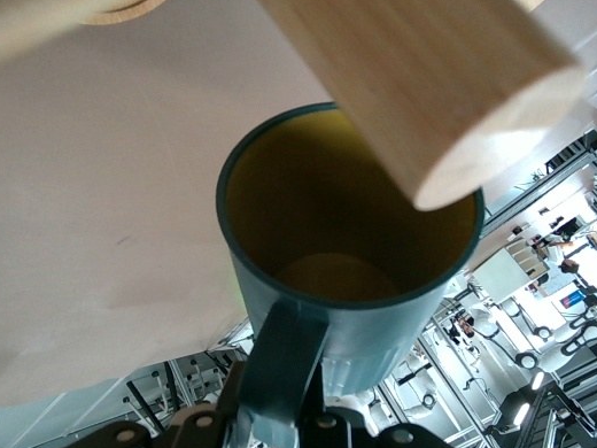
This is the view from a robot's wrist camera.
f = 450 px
Is the point at (142, 211) more remote from the camera than the point at (257, 417)? Answer: yes
Based on this photo, what's the distance between the point at (57, 261) and the point at (142, 211)? Reply in plain English. Answer: The estimated distance from the point at (142, 211) to the point at (57, 261) is 4.6 inches.
the depth at the point at (66, 330)? Reply in plain English. Answer: As far as I can tell, the point at (66, 330) is 27.1 inches from the camera.
Tell me how much more distant the point at (4, 399) is than the point at (1, 336). Reply in plain English. Answer: In this image, the point at (4, 399) is behind the point at (1, 336) by roughly 6.8 inches.
If I'm looking through this camera, how far away is the point at (258, 384)? Reply in plain English. Answer: The distance between the lens and the point at (258, 384) is 4.6 inches.
Between the point at (257, 417) and the point at (1, 336), how far is it? Reply in plain English. Answer: The Euclidean distance from the point at (1, 336) to the point at (257, 417) measures 24.9 inches.
Find the distance between the point at (258, 384) and the point at (4, 399). Reply in plain English. Answer: The direct distance between the point at (258, 384) and the point at (4, 399) works out to 34.4 inches.
What distance separates the point at (57, 261) from the camera? Reply in plain English. Answer: The point at (57, 261) appears at a camera distance of 21.0 inches.
